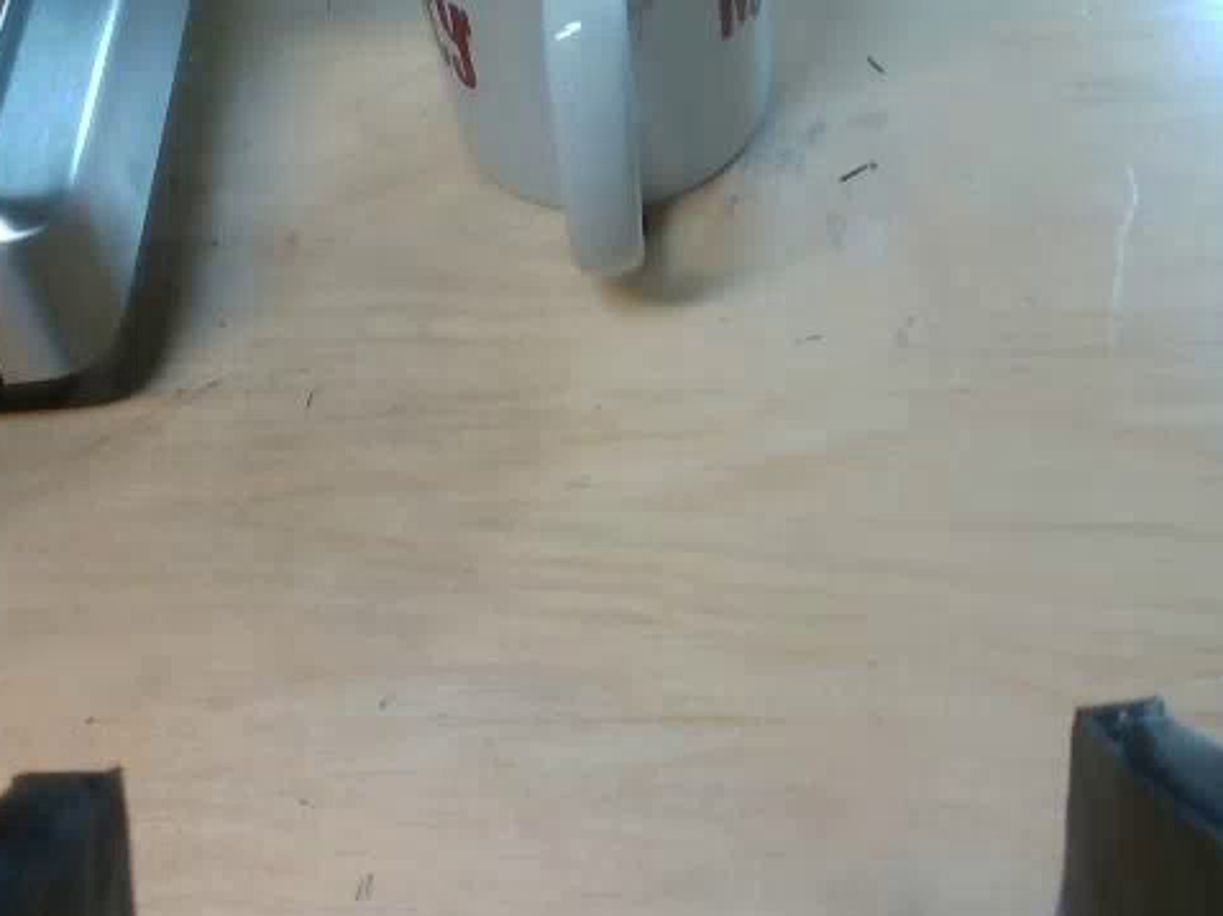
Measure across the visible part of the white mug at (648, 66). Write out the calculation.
True size ≈ 7.7 cm
Edges: (446, 66), (768, 66)
Size in the image = 768 - 446 = 322 px
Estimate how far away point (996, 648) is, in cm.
30.2
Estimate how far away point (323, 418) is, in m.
0.355
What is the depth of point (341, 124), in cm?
40.8
